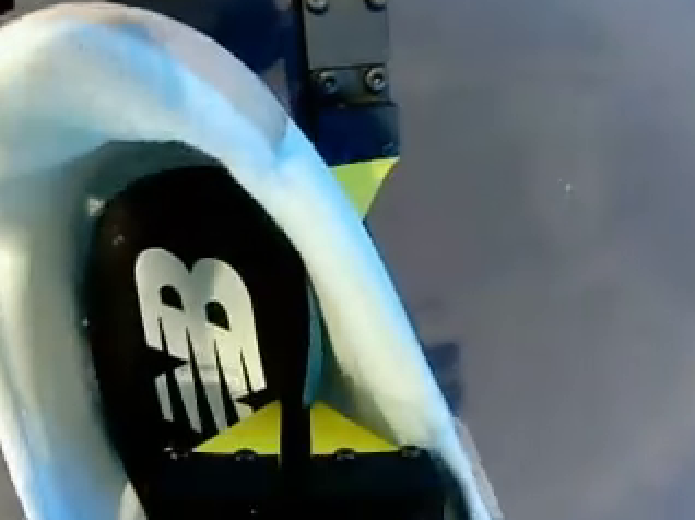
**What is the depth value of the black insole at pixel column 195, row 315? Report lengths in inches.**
~4.1 in.

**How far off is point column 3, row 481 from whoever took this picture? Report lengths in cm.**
~14.0 cm.

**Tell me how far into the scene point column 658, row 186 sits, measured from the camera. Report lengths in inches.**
~7.5 in.

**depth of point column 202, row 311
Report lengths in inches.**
~4.1 in.

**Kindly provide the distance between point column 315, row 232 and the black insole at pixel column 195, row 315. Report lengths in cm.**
~4.6 cm.

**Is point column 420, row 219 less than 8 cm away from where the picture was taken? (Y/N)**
N.

